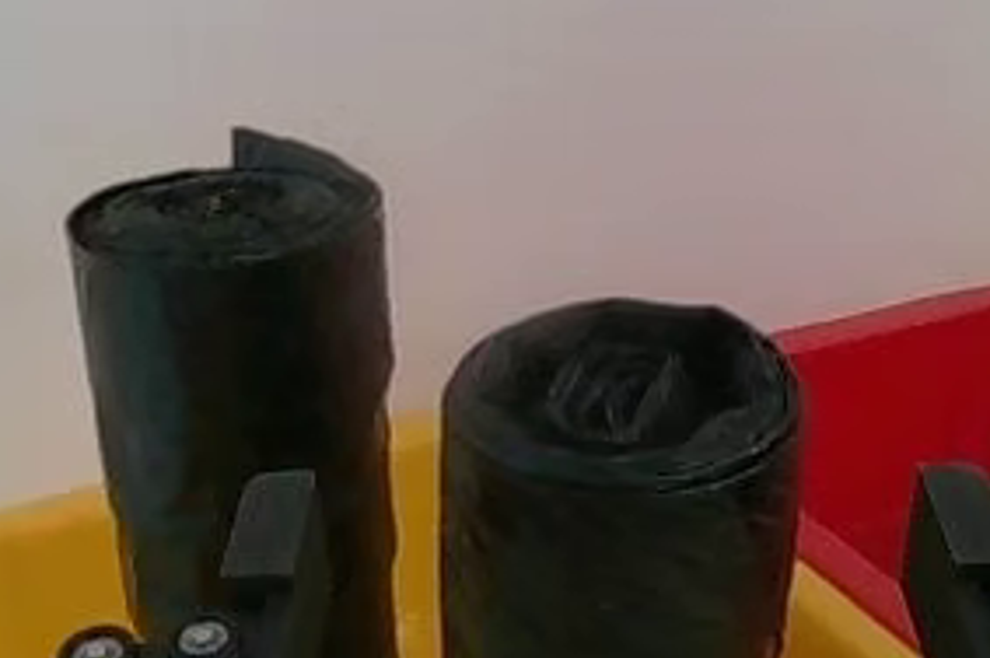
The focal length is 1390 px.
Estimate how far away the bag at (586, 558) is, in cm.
16.1
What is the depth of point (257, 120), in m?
0.375
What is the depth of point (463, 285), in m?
0.427
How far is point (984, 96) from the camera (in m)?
0.502
